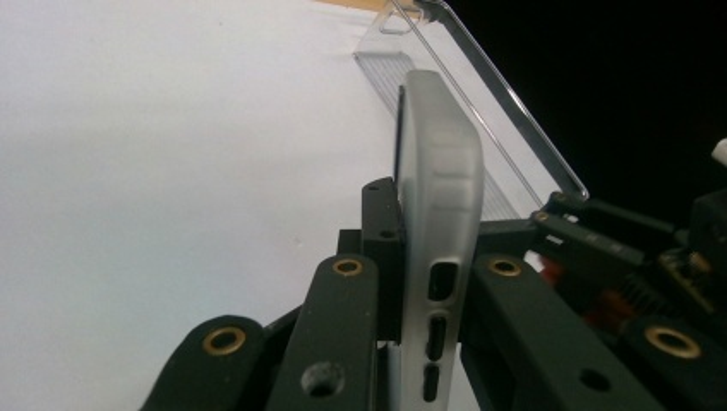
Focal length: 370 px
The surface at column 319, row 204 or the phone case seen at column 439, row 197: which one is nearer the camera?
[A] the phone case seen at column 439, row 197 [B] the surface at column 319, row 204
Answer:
[A] the phone case seen at column 439, row 197
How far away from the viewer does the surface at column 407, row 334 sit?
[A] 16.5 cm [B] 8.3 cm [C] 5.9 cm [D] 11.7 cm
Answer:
[B] 8.3 cm
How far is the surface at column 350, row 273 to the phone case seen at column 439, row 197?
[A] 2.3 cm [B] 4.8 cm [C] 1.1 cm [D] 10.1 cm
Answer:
[A] 2.3 cm
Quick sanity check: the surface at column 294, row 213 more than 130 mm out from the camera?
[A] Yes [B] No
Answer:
[A] Yes
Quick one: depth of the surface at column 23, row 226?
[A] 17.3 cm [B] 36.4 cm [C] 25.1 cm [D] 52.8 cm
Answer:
[A] 17.3 cm
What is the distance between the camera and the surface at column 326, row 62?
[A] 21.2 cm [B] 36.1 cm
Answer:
[B] 36.1 cm
